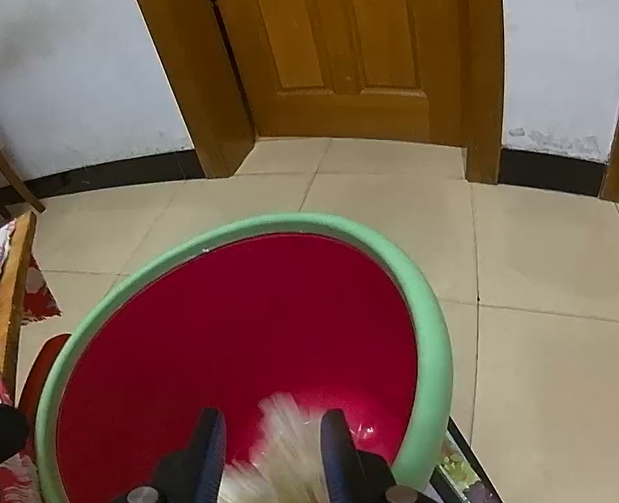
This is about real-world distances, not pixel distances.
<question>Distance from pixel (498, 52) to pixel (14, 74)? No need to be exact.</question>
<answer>approximately 171 centimeters</answer>
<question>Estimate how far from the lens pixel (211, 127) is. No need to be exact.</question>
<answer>approximately 129 centimeters</answer>
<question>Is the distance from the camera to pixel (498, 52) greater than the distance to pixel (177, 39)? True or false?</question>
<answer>false</answer>
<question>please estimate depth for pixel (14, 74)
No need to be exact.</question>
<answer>approximately 123 centimeters</answer>
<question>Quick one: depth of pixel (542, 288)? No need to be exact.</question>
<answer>approximately 84 centimeters</answer>
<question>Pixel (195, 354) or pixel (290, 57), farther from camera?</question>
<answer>pixel (290, 57)</answer>
